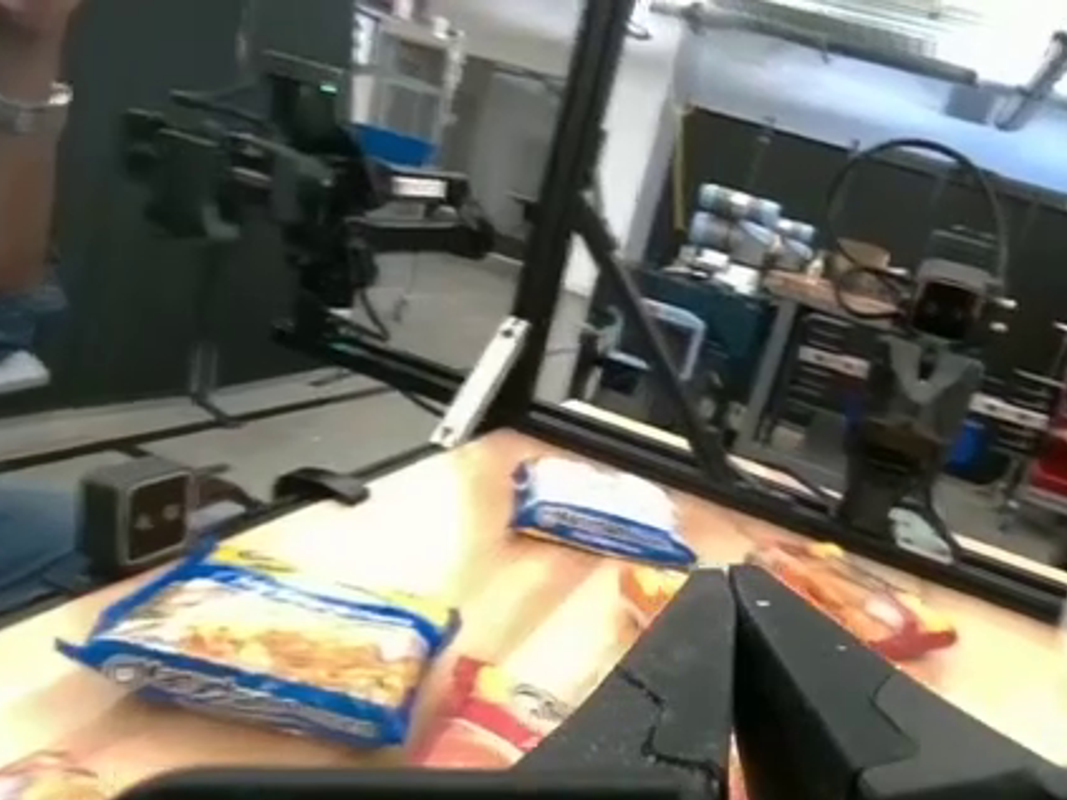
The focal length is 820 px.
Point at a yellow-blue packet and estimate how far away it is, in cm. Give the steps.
Pixel: (253, 644)
Edge pixels: (115, 605), (421, 681)
Apparent span = √((421 − 115)² + (681 − 605)²) = 315 px
Real span ≈ 12.9 cm
Depth = focal length × real span ÷ apparent span = 820 × 12.9 ÷ 315 = 33.6 cm
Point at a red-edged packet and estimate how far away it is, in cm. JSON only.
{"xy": [495, 717], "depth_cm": 33.5}
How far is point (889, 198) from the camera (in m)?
4.057
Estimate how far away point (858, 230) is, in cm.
406.7
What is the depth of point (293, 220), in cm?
80.3
